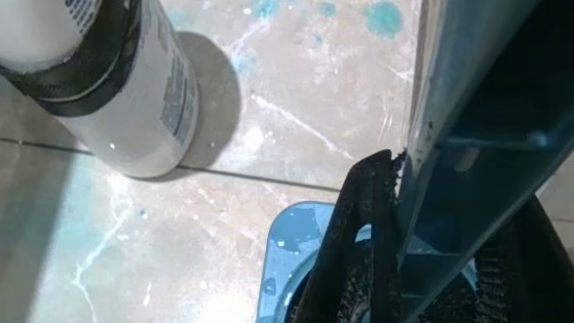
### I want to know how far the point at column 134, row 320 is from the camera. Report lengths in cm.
about 39.9 cm

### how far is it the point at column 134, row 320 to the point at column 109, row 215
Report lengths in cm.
about 6.8 cm

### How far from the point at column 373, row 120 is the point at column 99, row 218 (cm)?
about 18.5 cm

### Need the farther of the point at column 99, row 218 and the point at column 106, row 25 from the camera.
the point at column 99, row 218

